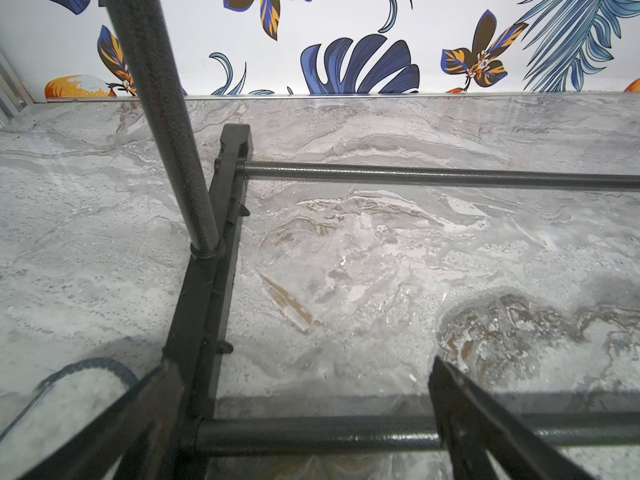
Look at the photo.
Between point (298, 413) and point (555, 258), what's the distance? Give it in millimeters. About 229 mm, straight-line.
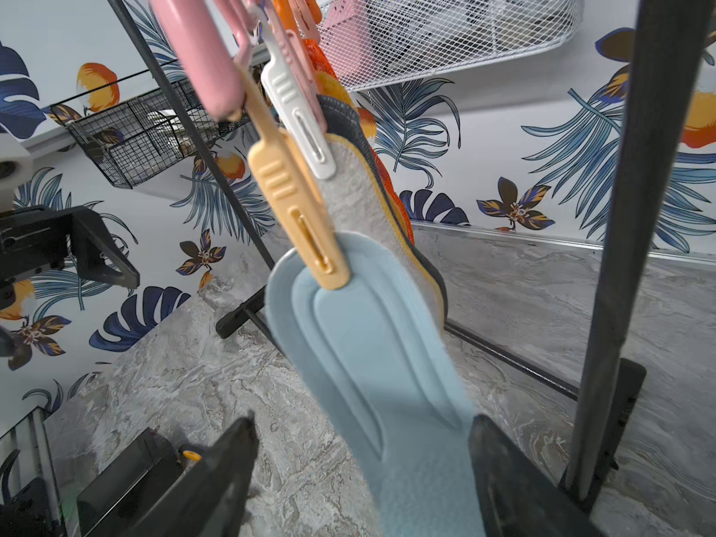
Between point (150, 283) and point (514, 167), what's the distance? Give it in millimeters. About 846 mm, straight-line.
